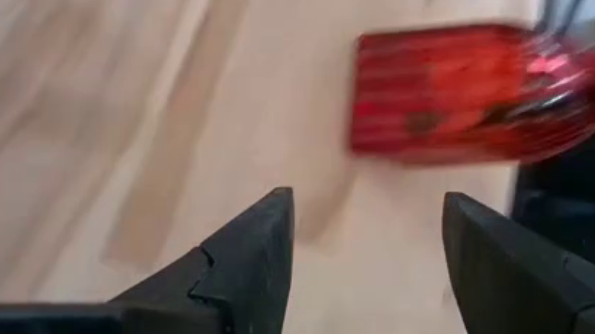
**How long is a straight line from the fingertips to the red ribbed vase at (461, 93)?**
Measured from the fingertips, the red ribbed vase at (461, 93) is 7.5 centimetres away.

